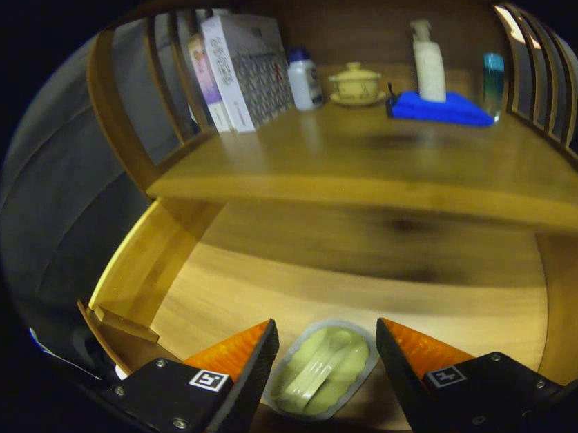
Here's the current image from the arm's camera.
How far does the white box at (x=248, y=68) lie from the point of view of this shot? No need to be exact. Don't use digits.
two hundred fifty-five millimetres
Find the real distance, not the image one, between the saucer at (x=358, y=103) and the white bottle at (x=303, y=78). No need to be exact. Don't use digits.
ninety-two millimetres
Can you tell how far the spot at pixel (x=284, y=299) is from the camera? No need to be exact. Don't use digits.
two hundred twenty-seven millimetres
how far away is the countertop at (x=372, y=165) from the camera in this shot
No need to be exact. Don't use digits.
one hundred seventy-five millimetres
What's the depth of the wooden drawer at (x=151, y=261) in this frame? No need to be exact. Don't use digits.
two hundred fifty-six millimetres
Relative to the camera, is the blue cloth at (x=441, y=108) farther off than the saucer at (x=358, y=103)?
no
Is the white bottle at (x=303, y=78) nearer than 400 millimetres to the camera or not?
yes
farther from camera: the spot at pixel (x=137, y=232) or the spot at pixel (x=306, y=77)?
the spot at pixel (x=306, y=77)
